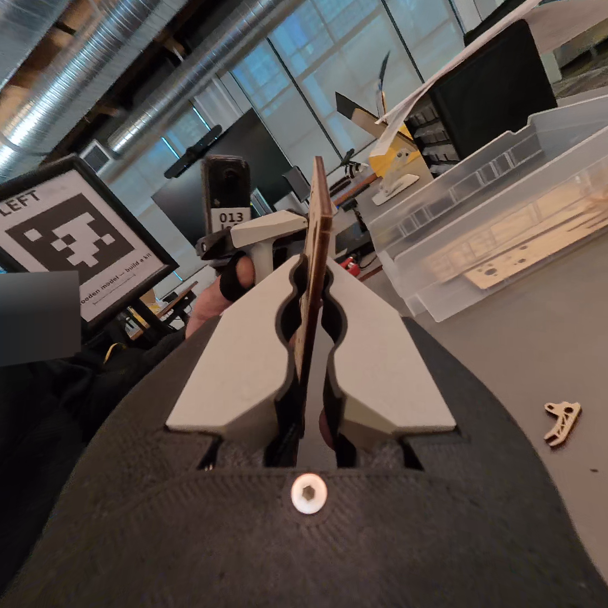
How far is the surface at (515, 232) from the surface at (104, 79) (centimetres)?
389.9cm
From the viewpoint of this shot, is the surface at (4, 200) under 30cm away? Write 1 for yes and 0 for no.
0
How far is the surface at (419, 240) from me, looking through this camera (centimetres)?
49.4cm
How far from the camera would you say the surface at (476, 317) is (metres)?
0.314m
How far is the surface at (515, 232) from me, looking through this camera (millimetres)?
291mm
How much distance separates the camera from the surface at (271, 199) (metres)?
3.634m
